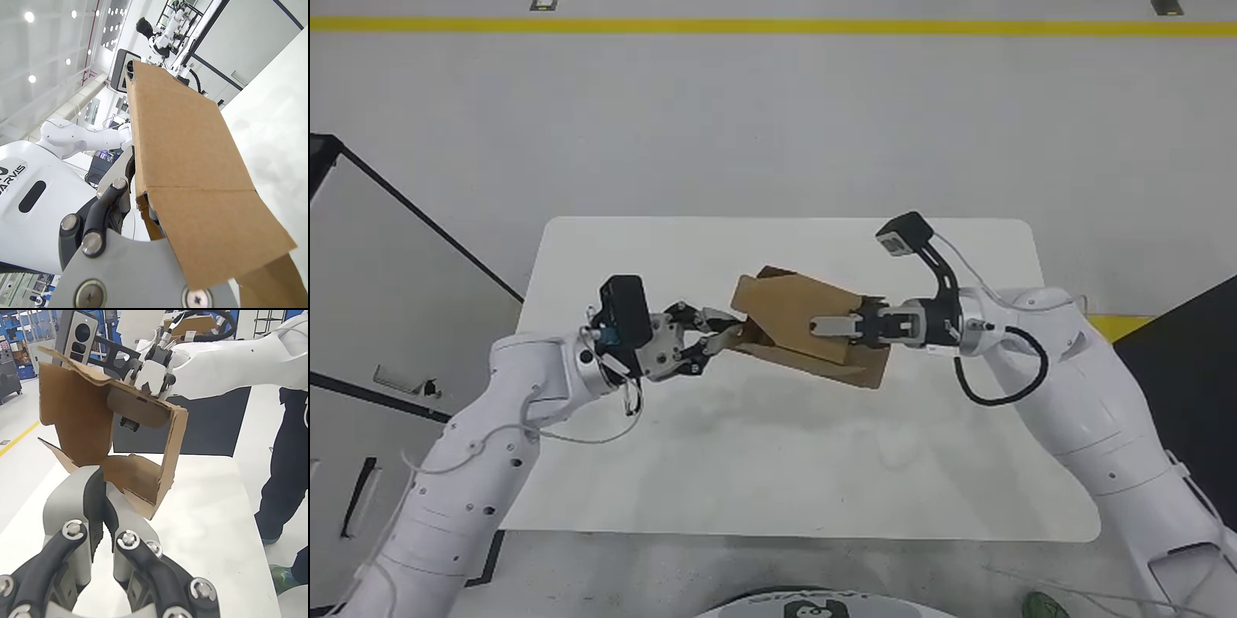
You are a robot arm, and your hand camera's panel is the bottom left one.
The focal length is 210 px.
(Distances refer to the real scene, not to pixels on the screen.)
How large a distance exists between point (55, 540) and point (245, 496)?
565 millimetres

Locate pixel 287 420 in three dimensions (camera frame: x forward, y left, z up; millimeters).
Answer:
(841, -457, 149)

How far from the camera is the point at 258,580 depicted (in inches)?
15.36

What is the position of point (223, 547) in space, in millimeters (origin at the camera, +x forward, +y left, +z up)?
(445, -140, -169)

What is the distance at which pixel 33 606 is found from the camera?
5.5 cm

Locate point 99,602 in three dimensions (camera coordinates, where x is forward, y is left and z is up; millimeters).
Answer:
(335, 93, -249)

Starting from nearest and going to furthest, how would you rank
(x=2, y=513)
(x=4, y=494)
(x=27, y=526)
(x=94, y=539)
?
1. (x=94, y=539)
2. (x=27, y=526)
3. (x=2, y=513)
4. (x=4, y=494)

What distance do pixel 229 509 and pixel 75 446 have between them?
451 millimetres

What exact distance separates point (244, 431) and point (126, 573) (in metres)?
2.489

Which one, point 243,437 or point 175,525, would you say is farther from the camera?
point 243,437

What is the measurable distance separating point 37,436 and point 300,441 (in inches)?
98.02

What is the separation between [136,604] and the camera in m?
0.081

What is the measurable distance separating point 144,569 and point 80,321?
0.249 m

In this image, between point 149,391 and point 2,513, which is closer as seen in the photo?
point 149,391

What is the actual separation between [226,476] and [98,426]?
0.509 metres

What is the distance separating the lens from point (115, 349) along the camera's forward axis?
28.1 centimetres

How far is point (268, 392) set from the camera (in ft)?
10.786

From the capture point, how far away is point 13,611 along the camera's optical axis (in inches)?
2.04

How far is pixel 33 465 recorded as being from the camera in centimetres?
184.1

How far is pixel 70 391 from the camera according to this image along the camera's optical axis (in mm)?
148

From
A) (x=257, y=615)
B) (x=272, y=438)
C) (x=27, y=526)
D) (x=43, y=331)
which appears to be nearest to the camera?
(x=257, y=615)

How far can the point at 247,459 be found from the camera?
196.8 cm

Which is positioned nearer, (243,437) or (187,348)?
(187,348)
